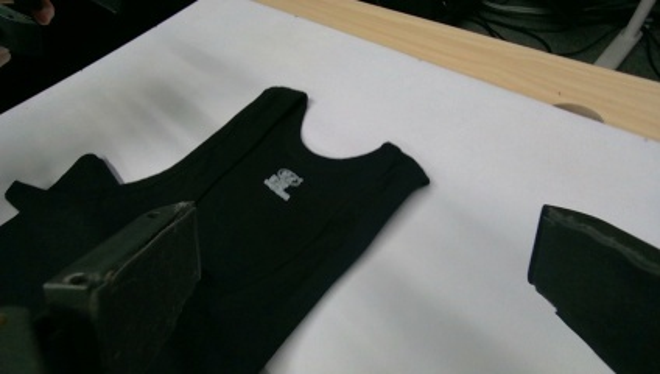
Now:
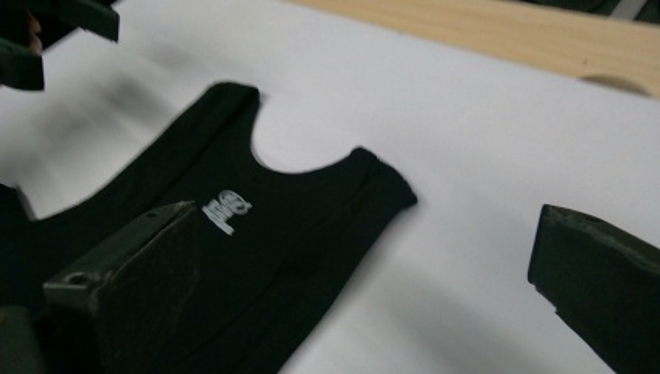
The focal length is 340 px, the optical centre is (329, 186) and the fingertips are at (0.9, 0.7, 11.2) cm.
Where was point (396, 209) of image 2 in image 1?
[414, 187]
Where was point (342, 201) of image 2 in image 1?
[374, 180]
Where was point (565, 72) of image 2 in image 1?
[544, 99]
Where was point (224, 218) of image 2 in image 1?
[282, 188]
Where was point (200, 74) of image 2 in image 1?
[255, 80]
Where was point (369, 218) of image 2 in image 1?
[394, 192]
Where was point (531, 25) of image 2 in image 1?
[522, 62]
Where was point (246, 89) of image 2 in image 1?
[297, 94]
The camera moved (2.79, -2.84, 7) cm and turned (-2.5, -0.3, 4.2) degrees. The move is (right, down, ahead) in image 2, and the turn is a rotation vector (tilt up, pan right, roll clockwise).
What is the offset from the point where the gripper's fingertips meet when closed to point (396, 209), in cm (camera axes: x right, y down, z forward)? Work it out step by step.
In image 1: (414, 187)
Lens distortion: small
Corrected for the turn = (414, 187) rotated by (2.5, 0.3, -4.2) degrees = (415, 166)
Disparity in y = 166 - 209 = -43 px
Pixels from centre = 166 - 186 = -20 px
Depth = (focal length * move down - pixels from centre * move ahead) / disparity = (340 * (-2.84) - (-20) * 7) / (-43) = (-965.6 - (-140)) / (-43) = -825.6 / (-43) = 19.2 cm
Right of the camera = (x - centre x) * depth / focal length = (396 - 329) * 19.2 / 340 = 3.8 cm
Down from the camera = (y - centre y) * depth / focal length = (209 - 186) * 19.2 / 340 = 1.3 cm
Offset = (right, down, depth) - fingertips = (3.8, 1.3, 19.2) - (0.9, 0.7, 11.2) = (2.9, 0.6, 8.0) cm
Would the fingertips close on that exact spot? no
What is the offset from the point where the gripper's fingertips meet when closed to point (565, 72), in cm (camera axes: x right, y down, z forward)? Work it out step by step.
In image 1: (544, 99)
Lens distortion: small
Corrected for the turn = (544, 99) rotated by (2.5, 0.3, -4.2) degrees = (542, 67)
Disparity in x = 542 - 565 = -23 px
Pixels from centre = 542 - 329 = 213 px
Depth = (focal length * move right - pixels from centre * move ahead) / disparity = (340 * 2.79 - 213 * 7) / (-23) = (948.6 - 1491) / (-23) = -542.4 / (-23) = 23.6 cm
Right of the camera ≈ 16.6 cm
Down from the camera ≈ -8.0 cm
Offset = (right, down, depth) - fingertips = (16.6, -8.0, 23.6) - (0.9, 0.7, 11.2) = (15.7, -8.7, 12.4) cm
Would the fingertips close on that exact spot? no
